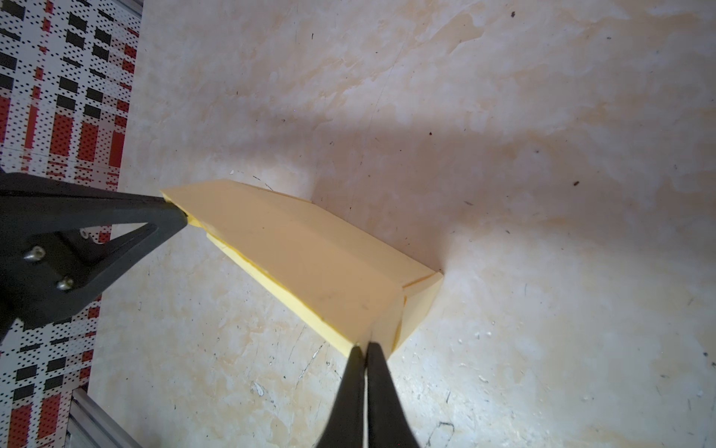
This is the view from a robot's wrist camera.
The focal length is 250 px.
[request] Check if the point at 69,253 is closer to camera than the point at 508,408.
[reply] Yes.
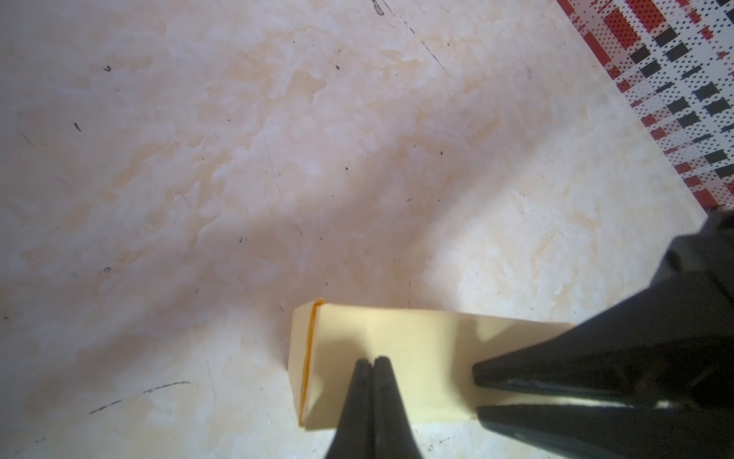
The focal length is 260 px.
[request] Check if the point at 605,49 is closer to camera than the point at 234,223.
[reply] No.
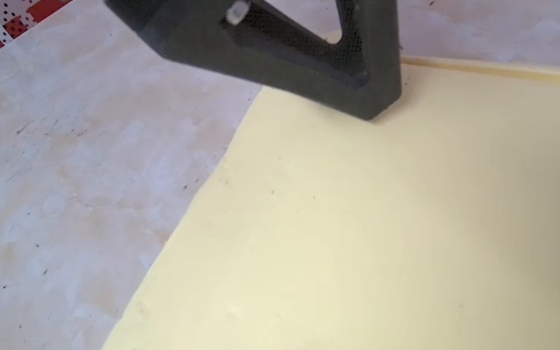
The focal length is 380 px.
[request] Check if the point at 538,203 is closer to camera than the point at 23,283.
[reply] Yes.
